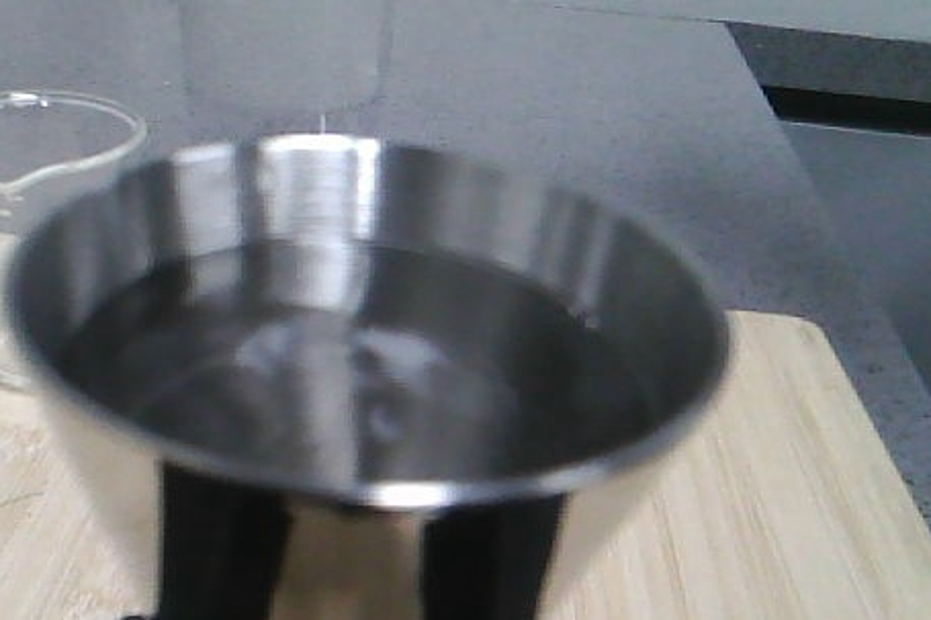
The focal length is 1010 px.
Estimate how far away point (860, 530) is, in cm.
22.7
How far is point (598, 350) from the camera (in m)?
0.103
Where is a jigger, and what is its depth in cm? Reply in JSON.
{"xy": [373, 379], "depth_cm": 11.2}
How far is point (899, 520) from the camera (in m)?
0.230
